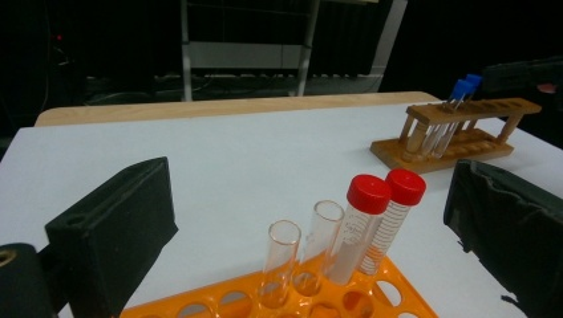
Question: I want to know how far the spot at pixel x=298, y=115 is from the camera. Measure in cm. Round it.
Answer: About 48 centimetres

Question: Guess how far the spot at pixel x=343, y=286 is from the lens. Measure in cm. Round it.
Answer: About 18 centimetres

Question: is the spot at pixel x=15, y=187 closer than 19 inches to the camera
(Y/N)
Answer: Y

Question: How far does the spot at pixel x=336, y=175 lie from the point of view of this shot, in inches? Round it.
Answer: About 14 inches

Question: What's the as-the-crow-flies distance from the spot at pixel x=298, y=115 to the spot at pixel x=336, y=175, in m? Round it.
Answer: About 0.16 metres

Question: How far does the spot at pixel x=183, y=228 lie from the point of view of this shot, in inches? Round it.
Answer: About 10 inches

